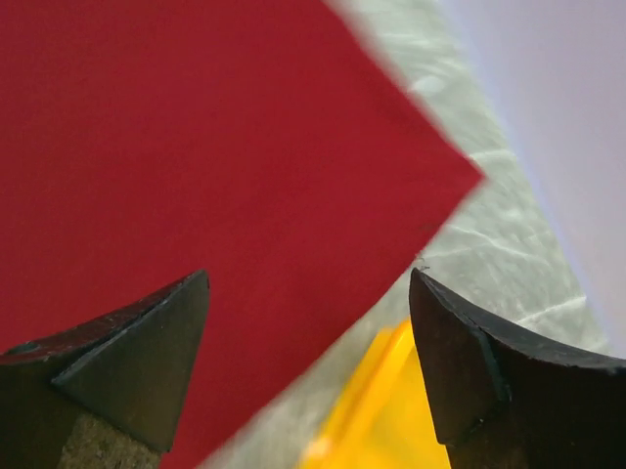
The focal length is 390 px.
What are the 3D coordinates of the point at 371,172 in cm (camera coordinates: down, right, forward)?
(-4.7, 3.9, 29.9)

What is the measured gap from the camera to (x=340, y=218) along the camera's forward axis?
11.42 inches

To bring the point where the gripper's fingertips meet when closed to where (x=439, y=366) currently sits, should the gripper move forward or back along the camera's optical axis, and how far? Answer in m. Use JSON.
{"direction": "back", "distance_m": 0.040}

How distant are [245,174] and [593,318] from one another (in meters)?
0.329

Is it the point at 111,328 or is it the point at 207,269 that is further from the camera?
the point at 207,269

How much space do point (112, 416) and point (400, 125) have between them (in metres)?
0.279

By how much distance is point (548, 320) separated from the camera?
331mm

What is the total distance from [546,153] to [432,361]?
0.288 metres

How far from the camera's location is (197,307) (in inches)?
5.27

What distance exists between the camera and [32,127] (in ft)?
0.788

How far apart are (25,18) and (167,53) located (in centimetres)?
8.5

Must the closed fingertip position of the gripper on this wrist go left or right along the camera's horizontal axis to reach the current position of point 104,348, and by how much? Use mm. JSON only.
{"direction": "left", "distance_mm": 39}

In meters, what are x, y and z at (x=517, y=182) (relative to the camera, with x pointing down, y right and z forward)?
(-0.044, 0.172, 0.333)

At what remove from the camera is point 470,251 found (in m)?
0.317

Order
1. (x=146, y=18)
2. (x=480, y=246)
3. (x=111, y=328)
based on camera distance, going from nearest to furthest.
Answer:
(x=111, y=328) → (x=146, y=18) → (x=480, y=246)

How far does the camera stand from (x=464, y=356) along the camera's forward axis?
3.54 inches

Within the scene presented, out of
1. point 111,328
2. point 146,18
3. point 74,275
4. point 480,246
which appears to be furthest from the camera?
point 480,246

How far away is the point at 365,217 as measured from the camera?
295 millimetres

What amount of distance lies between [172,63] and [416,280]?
232 mm

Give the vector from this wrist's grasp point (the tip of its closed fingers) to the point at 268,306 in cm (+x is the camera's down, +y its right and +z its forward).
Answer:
(3.4, -3.2, 12.2)

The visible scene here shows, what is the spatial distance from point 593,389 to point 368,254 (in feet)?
0.807

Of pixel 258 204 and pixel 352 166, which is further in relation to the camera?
pixel 352 166

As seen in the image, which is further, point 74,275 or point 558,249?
point 558,249

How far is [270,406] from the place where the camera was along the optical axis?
0.267 m

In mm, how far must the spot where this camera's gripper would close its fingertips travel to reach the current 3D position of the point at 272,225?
133

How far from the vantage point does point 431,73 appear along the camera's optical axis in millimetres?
319

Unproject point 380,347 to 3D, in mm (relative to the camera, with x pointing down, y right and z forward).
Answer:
(86, 45, 288)
